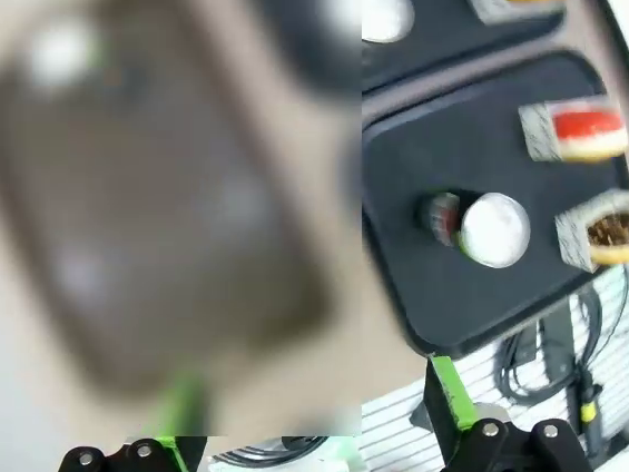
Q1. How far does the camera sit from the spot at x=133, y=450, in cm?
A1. The depth is 8.6 cm.

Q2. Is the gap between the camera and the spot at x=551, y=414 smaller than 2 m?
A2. yep

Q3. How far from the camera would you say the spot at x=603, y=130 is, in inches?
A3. 11.3 in, roughly.

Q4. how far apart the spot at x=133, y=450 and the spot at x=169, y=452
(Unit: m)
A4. approx 0.010 m

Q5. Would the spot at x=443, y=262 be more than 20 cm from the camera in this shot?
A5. yep

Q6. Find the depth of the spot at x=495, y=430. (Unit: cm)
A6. It's roughly 8.8 cm from the lens.

